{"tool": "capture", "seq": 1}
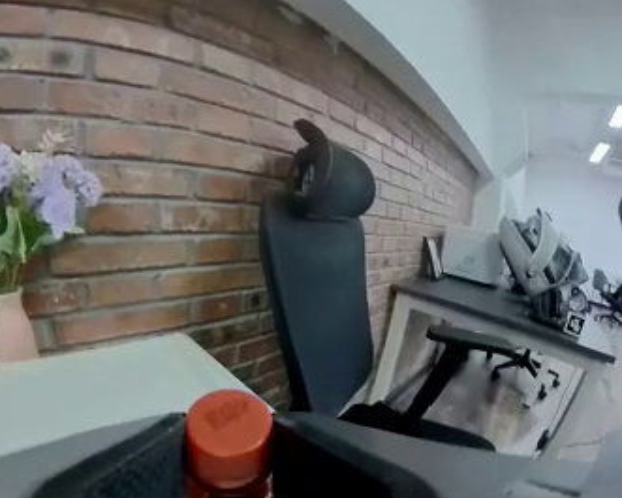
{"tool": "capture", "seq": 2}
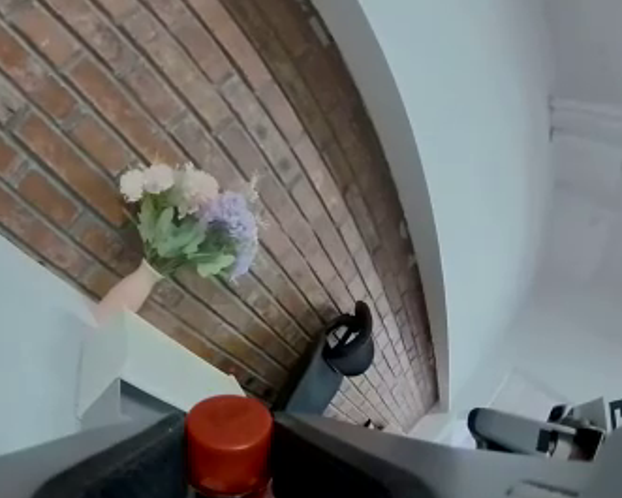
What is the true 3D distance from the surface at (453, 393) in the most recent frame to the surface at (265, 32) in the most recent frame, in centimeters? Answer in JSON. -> {"result_cm": 232.7}
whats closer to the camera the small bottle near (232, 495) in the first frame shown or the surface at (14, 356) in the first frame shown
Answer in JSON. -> {"result": "small bottle near (232, 495) in the first frame shown"}
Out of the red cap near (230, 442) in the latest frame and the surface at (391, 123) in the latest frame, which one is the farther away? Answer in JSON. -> {"result": "surface at (391, 123) in the latest frame"}
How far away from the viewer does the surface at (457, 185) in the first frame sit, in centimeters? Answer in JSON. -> {"result_cm": 173.5}
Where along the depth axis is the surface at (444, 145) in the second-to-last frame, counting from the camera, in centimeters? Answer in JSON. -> {"result_cm": 145.6}
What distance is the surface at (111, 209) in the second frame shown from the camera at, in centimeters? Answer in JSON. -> {"result_cm": 38.5}
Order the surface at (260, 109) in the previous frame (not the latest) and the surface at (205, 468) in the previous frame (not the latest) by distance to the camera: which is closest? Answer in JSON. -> {"result": "surface at (205, 468) in the previous frame (not the latest)"}
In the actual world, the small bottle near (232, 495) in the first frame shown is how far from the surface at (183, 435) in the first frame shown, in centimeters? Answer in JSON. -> {"result_cm": 2.9}
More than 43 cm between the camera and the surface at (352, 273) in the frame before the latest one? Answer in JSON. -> {"result": true}
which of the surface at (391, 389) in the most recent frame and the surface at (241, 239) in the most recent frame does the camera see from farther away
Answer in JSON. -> {"result": "surface at (391, 389) in the most recent frame"}
